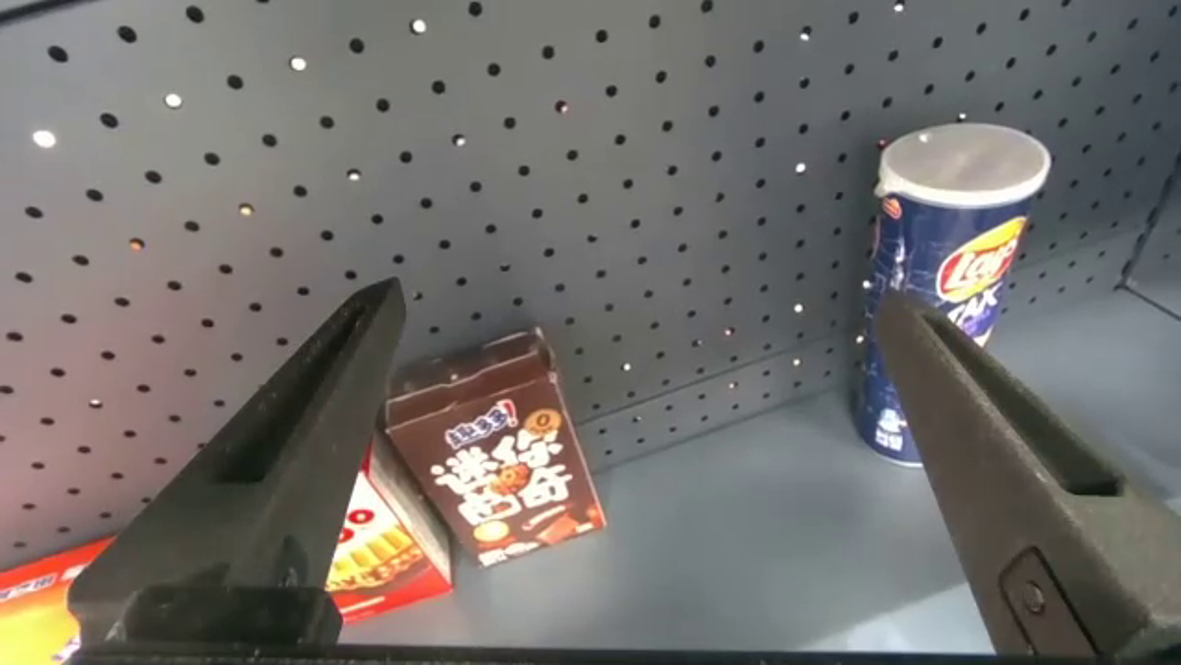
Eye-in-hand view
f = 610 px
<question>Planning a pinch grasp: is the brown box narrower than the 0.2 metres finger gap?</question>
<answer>yes</answer>
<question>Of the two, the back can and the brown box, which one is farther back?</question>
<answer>the brown box</answer>
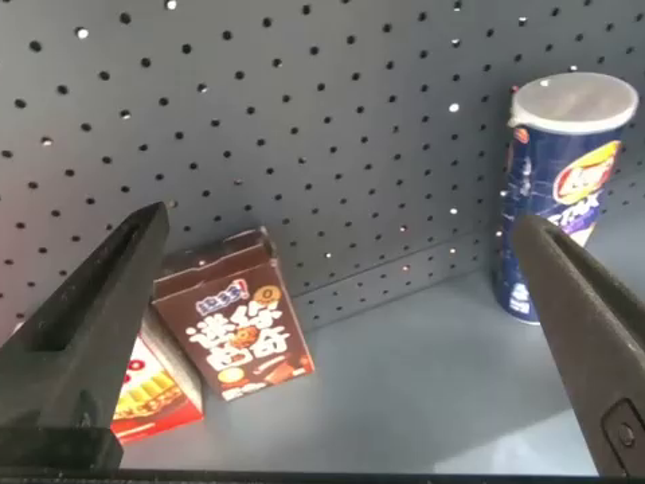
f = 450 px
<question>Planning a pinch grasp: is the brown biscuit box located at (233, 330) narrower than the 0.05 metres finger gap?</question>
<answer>no</answer>
